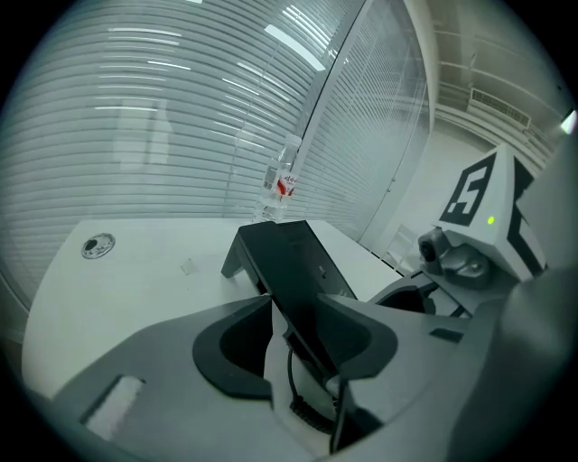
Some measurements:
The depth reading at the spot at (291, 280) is 12.8 centimeters.
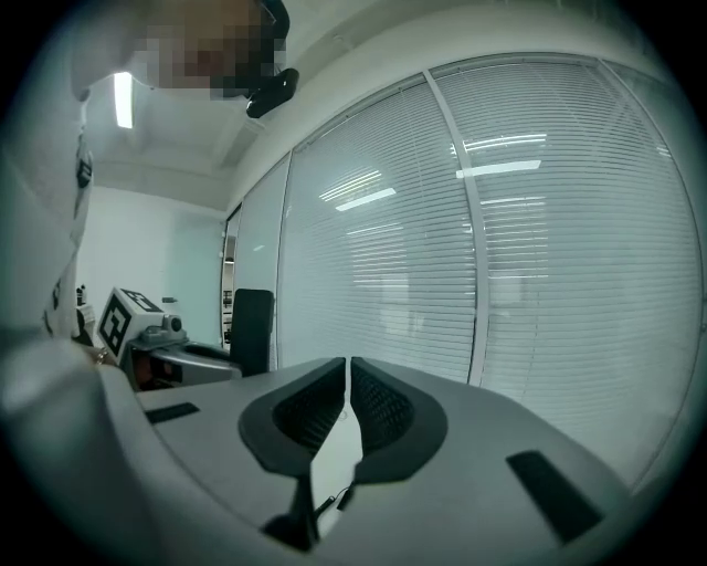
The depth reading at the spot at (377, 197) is 67.2 centimeters.
